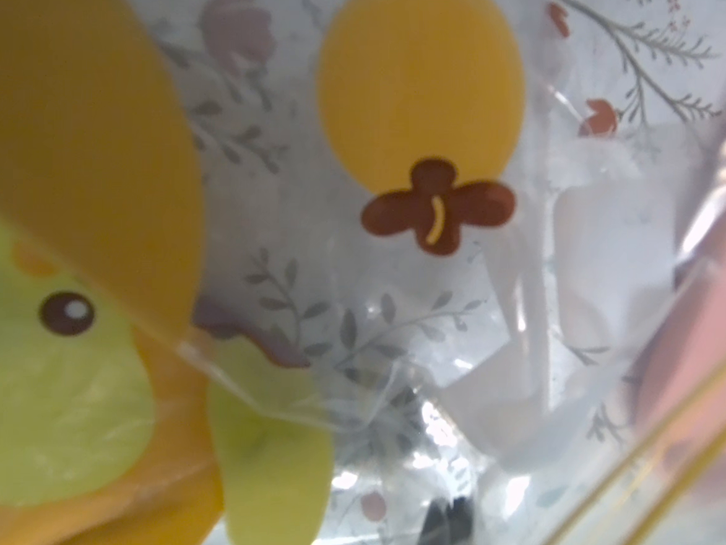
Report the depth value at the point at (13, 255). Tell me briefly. 7.9 centimetres, roughly.
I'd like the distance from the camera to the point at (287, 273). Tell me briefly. 8.7 centimetres or so.
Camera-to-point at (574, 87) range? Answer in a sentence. That's 8.7 centimetres.
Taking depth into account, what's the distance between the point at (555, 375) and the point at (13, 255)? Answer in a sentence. They're about 11.3 centimetres apart.
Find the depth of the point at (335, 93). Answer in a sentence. It's roughly 8.1 centimetres from the lens.
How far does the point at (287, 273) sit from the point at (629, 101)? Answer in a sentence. It's about 8.6 centimetres.
